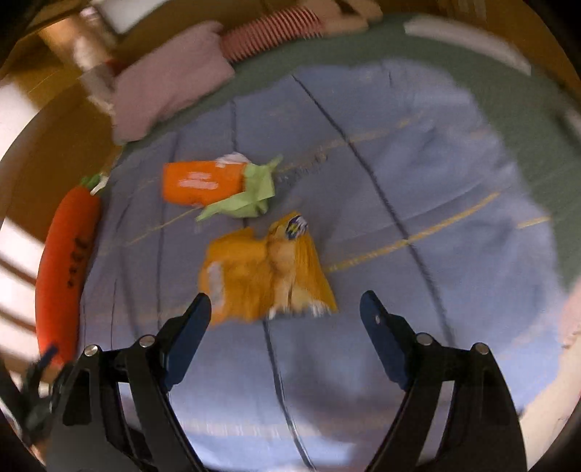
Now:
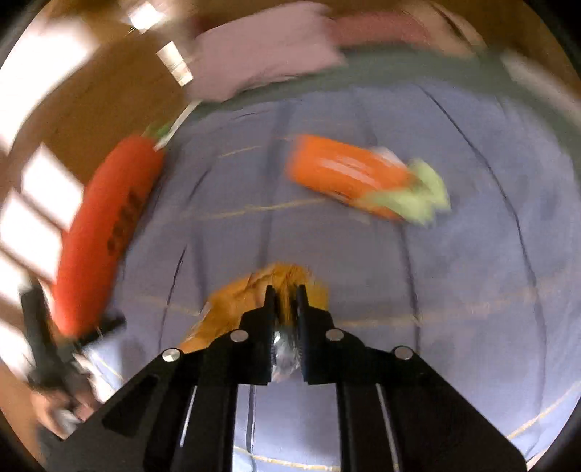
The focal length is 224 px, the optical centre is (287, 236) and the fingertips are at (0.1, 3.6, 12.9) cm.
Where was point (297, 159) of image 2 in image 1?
[164, 185]
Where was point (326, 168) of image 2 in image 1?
[182, 187]
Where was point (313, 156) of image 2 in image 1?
[172, 180]
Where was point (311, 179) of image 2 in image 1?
[177, 198]
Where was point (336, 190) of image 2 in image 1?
[193, 202]
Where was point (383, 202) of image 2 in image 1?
[222, 203]
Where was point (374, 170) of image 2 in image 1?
[218, 176]
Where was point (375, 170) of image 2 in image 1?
[218, 177]
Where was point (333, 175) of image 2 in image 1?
[188, 191]
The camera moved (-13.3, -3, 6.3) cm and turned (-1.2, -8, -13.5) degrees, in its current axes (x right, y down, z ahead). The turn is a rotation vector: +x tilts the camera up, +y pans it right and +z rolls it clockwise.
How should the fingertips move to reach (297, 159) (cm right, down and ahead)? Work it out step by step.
In image 1: (164, 185)
Lens distortion: too large to triangulate
Depth by eye ≈ 26.1 cm
Right of the camera ≈ 1.2 cm
Down from the camera ≈ -9.3 cm
From the fingertips = (right, down, depth) − fingertips = (1.2, -9.3, 26.1) − (0.1, 3.6, 12.9) = (1.1, -12.9, 13.2) cm
Between the fingers? no
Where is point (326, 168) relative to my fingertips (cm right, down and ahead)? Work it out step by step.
In image 1: (182, 187)
Lens distortion: too large to triangulate
Depth by eye ≈ 24.3 cm
Right of the camera ≈ 4.4 cm
Down from the camera ≈ -7.7 cm
From the fingertips = (right, down, depth) − fingertips = (4.4, -7.7, 24.3) − (0.1, 3.6, 12.9) = (4.3, -11.3, 11.4) cm
Between the fingers? no
